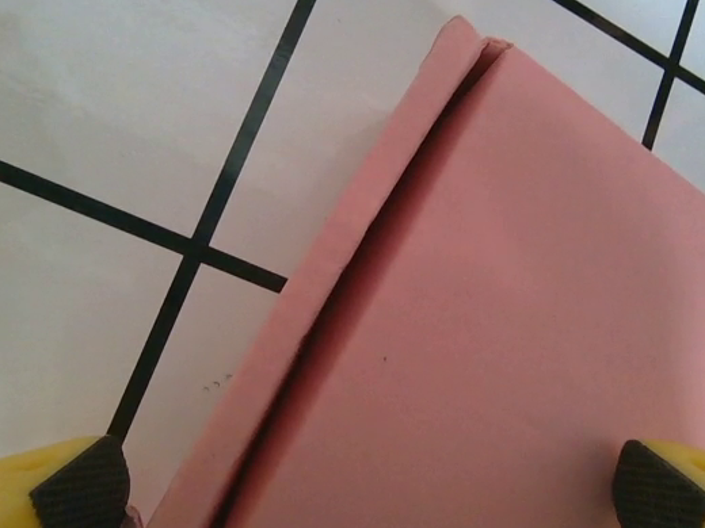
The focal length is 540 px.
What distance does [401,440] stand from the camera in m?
0.085

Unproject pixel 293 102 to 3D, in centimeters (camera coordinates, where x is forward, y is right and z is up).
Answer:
(12.4, -1.4, 3.7)

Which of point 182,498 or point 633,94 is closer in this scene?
point 182,498

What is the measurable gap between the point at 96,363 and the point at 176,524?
45 mm

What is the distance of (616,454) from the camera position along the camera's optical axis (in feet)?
0.311

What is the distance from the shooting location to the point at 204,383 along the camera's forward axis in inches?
4.59

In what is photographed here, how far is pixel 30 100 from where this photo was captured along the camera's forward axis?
4.36 inches

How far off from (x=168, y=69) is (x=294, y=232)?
4.5 cm

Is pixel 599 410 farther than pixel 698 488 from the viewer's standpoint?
Yes

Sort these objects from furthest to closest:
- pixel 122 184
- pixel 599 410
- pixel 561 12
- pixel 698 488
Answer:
1. pixel 561 12
2. pixel 122 184
3. pixel 599 410
4. pixel 698 488

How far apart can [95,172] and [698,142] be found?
6.33 inches

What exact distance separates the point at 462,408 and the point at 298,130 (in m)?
0.073

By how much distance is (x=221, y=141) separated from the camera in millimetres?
120

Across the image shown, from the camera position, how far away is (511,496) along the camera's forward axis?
3.51 inches

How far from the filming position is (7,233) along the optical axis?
108 mm

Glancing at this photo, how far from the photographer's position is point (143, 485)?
0.113m

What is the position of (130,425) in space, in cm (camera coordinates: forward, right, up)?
(11.3, -4.7, -3.4)
